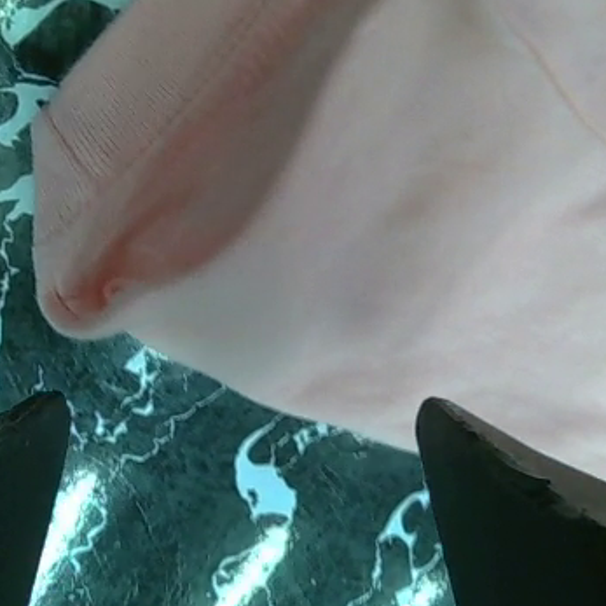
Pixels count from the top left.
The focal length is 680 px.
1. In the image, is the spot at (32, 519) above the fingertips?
No.
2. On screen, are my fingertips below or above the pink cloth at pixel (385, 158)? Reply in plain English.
The fingertips appear below the pink cloth at pixel (385, 158) in the photo.
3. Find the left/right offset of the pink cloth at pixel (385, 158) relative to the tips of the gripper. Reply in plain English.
Should be 3.1 centimeters to the right.
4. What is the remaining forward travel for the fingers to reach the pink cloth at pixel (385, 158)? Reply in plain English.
Looks like 4.3 centimeters.
